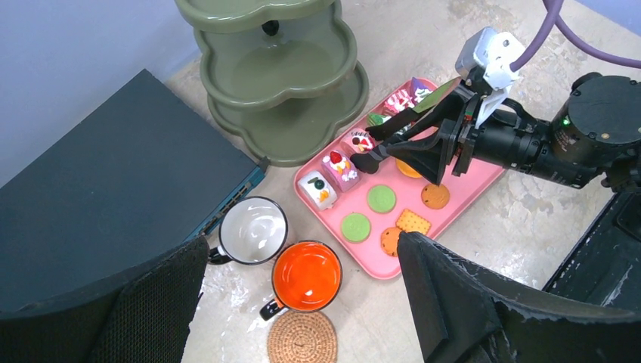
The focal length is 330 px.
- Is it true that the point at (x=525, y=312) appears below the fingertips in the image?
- yes
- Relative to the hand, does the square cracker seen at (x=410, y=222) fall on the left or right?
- right
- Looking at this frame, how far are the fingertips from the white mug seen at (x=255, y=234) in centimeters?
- 29 centimetres
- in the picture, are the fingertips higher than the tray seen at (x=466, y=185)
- no
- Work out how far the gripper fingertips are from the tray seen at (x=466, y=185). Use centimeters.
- 43 centimetres
